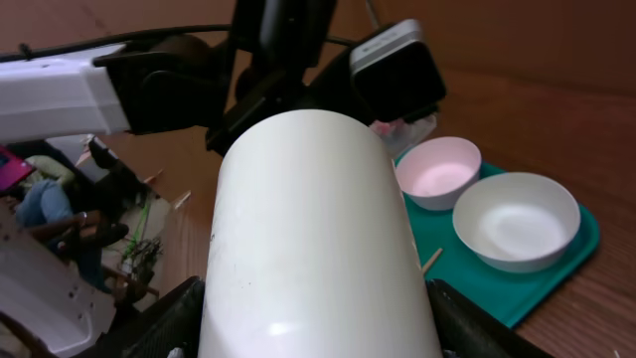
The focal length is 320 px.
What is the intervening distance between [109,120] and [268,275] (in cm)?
21.6

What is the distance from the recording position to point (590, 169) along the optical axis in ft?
1.290

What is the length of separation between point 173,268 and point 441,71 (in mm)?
755

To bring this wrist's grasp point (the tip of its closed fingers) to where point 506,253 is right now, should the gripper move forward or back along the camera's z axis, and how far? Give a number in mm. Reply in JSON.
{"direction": "forward", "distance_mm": 239}

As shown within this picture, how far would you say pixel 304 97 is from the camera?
0.185 metres

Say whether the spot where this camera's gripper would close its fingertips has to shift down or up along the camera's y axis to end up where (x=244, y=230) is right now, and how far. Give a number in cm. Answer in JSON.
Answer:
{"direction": "up", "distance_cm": 2.0}

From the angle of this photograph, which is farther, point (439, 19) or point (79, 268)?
point (439, 19)

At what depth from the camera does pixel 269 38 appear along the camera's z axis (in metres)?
0.222

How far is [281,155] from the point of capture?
99mm

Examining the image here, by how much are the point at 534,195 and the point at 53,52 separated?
18.17 inches

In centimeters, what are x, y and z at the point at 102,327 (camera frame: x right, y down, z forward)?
(-25.8, 18.3, 38.8)

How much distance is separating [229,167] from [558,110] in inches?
21.78

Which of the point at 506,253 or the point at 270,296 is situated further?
the point at 506,253

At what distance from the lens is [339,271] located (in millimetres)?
78

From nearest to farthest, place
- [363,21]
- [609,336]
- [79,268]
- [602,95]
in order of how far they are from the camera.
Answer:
[609,336] → [79,268] → [602,95] → [363,21]

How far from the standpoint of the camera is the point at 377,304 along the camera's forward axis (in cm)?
7.5

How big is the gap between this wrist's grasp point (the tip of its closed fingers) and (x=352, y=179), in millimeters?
36

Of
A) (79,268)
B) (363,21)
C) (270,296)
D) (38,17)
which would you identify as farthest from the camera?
(363,21)

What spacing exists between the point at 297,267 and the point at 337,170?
3.1 centimetres

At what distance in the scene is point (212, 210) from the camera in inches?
32.41

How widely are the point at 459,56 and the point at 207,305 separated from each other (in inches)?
29.26

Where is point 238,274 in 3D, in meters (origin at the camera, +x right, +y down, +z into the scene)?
(-0.019, 0.025, 0.082)

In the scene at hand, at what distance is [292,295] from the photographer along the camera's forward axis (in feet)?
0.245

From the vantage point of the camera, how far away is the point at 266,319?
7.3 centimetres

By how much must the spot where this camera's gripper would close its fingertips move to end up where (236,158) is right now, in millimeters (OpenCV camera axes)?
(-27, -41, 17)

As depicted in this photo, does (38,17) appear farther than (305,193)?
Yes

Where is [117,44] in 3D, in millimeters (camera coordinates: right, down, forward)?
(-142, -96, 229)
